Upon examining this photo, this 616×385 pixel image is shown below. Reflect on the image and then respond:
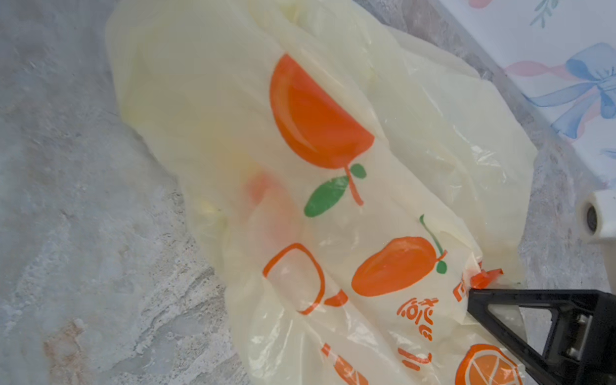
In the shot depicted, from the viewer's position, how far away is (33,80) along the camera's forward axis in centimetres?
20.8

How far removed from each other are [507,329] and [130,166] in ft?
0.874

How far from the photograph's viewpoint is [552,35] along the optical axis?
392mm

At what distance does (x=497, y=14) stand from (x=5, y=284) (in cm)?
49.7

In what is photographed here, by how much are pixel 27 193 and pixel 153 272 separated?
0.075 metres

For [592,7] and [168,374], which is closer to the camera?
[168,374]

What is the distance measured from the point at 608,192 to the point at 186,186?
0.296 m

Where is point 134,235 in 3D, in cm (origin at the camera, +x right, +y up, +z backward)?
(-10.8, -2.6, -21.8)

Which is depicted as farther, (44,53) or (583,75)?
(583,75)

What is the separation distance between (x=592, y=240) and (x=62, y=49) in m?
0.374

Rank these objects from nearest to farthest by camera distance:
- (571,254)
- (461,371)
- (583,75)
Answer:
(461,371)
(583,75)
(571,254)

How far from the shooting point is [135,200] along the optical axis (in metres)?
0.221

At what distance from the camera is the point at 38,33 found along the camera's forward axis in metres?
0.213

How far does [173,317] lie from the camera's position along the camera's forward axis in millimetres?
219

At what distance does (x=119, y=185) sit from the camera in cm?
21.8

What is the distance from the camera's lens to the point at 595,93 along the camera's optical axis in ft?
1.431

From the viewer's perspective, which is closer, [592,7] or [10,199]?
[10,199]

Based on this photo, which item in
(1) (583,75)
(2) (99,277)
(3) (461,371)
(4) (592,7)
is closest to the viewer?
(3) (461,371)

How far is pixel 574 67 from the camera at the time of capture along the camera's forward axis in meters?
0.417

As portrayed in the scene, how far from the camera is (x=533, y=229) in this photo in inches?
16.79

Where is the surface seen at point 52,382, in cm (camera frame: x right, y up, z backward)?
(-14.3, -10.0, -18.8)

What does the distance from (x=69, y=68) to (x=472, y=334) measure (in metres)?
0.292

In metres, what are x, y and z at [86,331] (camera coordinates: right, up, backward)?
(-0.129, -0.077, -0.199)
